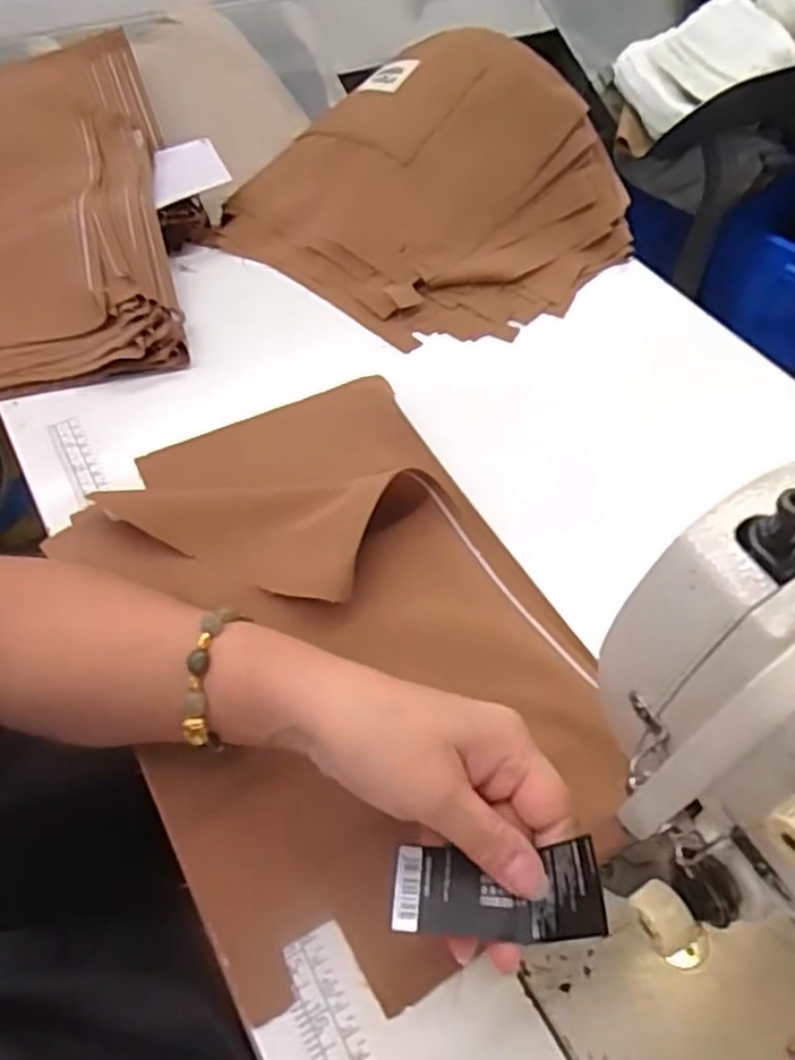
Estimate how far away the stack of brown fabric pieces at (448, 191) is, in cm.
65.2
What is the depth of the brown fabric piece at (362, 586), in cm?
42.1
